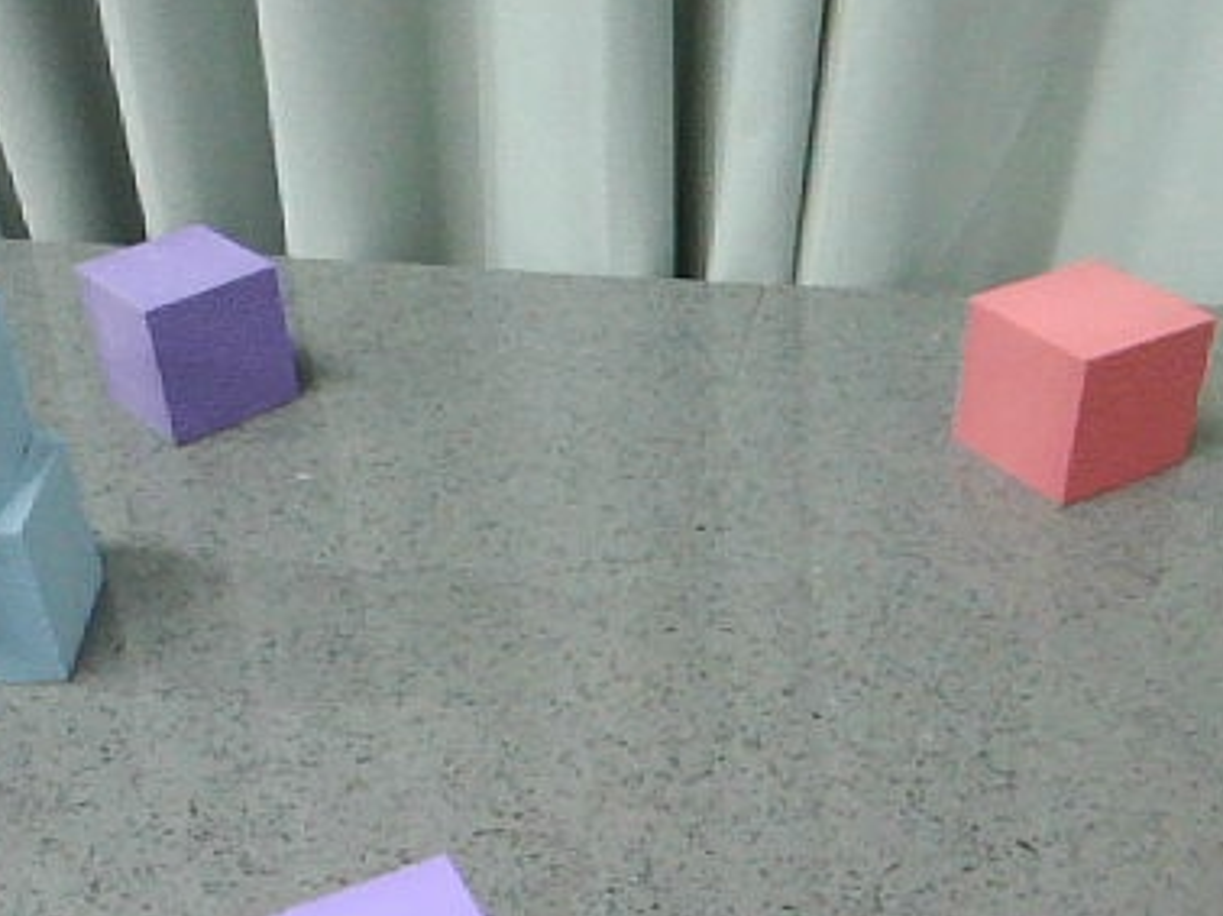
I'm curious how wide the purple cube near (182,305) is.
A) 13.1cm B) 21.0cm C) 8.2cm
C
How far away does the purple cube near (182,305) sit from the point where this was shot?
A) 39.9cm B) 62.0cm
B
